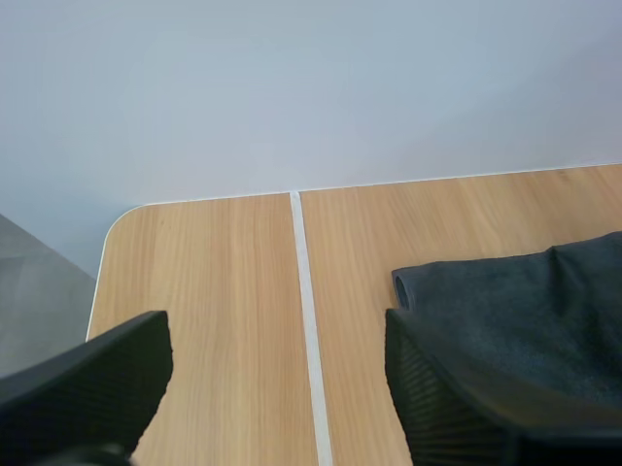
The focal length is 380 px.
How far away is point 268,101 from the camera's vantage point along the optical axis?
12.96 inches

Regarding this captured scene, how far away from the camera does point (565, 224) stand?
430mm

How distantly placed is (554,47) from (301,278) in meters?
0.307

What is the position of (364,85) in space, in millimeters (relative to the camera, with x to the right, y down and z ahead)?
(41, -125, 326)

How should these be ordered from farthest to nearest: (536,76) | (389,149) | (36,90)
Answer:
(389,149)
(536,76)
(36,90)

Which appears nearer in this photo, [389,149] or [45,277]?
[389,149]

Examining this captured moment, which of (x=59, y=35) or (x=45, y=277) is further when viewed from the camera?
(x=45, y=277)

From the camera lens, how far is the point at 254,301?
0.384 metres

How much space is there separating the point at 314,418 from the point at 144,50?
32.7 centimetres

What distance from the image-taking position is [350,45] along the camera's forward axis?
0.947ft

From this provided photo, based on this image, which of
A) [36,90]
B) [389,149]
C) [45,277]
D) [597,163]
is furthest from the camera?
[45,277]

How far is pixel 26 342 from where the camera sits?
3.533 feet

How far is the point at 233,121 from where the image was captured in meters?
0.346

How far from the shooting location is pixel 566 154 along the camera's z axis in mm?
449

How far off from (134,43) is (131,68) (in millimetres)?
23

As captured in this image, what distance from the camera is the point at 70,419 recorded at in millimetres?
72

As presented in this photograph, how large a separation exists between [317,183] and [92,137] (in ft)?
0.762

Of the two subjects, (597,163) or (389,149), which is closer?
(389,149)

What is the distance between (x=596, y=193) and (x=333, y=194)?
0.317 meters

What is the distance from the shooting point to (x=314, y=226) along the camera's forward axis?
42.8cm

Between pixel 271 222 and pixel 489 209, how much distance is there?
0.832ft

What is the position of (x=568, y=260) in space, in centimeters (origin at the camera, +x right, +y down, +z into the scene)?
(26.3, 3.2, 39.4)

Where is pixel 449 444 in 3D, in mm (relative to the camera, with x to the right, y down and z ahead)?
(25, 40, 71)
